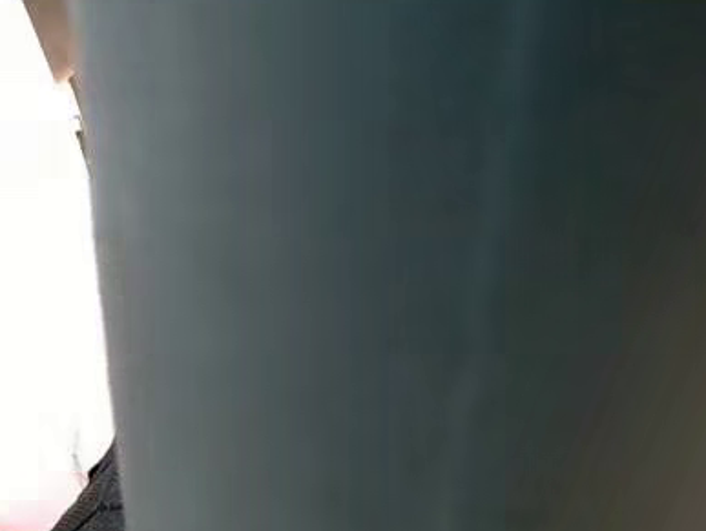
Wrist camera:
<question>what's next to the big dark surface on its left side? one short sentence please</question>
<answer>a very bright white area is to the left of it.</answer>
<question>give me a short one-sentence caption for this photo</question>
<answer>a blurry close-up of a dark surface blocks most of the view, with bright light at the left edge.</answer>
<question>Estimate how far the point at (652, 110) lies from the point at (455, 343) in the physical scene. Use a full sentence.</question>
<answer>The point at (652, 110) lies at a distance from the point at (455, 343) of about 2.0 centimetres.</answer>
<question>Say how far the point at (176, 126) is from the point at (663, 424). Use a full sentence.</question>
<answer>The real-world distance between the point at (176, 126) and the point at (663, 424) is approximately 4.1 centimetres.</answer>
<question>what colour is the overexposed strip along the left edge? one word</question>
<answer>white</answer>
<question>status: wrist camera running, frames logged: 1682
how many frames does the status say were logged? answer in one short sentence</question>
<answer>the status says 1682 frames were logged.</answer>
